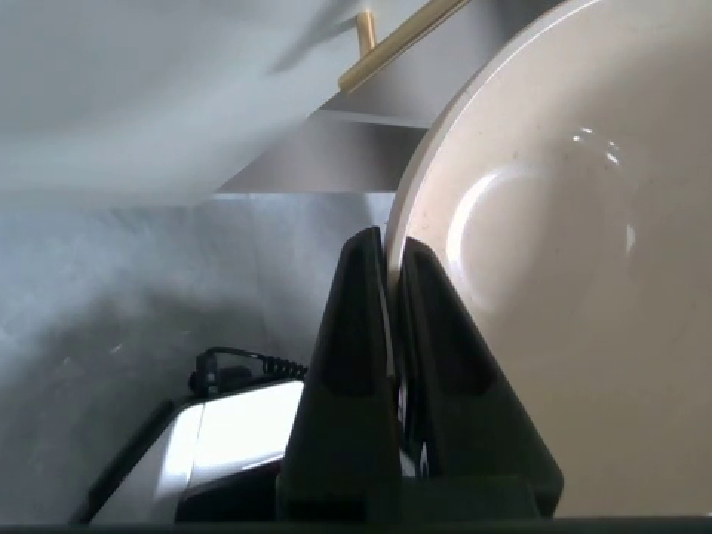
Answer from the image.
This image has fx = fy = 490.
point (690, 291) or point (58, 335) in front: point (690, 291)
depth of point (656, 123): 168 millimeters
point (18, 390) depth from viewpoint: 611 millimeters
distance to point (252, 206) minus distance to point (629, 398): 614 millimeters
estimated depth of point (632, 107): 166 millimeters
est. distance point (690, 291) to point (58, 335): 698 millimeters
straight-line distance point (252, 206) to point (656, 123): 687 millimeters
